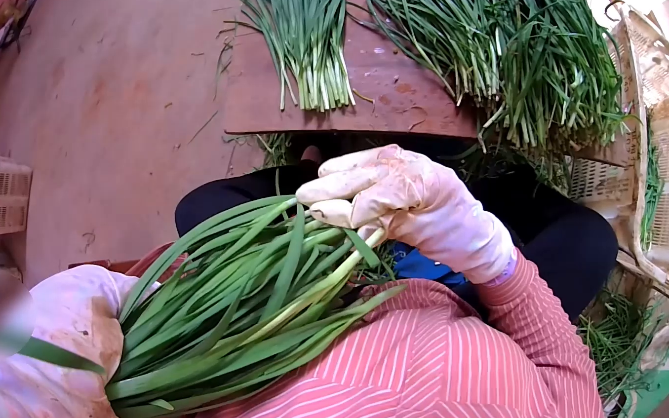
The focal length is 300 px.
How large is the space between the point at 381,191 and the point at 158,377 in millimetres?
178

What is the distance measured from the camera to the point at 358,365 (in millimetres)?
202

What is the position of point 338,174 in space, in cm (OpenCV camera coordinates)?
(0.3, -2.7, 23.9)

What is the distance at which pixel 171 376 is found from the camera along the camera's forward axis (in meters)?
0.111

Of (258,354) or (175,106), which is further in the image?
(175,106)

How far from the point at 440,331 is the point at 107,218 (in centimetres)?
127.8

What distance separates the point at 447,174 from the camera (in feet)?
0.699

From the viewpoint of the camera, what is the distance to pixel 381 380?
18.2 cm

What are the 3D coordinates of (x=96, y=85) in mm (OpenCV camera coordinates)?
(-1140, -640, 1049)

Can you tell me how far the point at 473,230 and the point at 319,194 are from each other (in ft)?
0.403

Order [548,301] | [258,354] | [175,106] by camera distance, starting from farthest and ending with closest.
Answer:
[175,106] > [548,301] > [258,354]

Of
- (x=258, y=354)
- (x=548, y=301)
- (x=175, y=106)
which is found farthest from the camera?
(x=175, y=106)

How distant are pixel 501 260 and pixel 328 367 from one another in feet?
0.527

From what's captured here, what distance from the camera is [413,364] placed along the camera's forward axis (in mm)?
195

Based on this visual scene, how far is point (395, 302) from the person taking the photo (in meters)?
0.349

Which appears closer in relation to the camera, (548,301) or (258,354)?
(258,354)

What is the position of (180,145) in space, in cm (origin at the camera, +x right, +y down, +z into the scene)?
(-52.0, -22.6, 92.2)

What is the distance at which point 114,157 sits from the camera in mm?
986

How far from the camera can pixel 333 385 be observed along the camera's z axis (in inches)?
7.22

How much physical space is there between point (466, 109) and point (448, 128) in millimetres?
44

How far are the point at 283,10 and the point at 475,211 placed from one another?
47.2 cm

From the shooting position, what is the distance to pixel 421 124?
1.459 feet
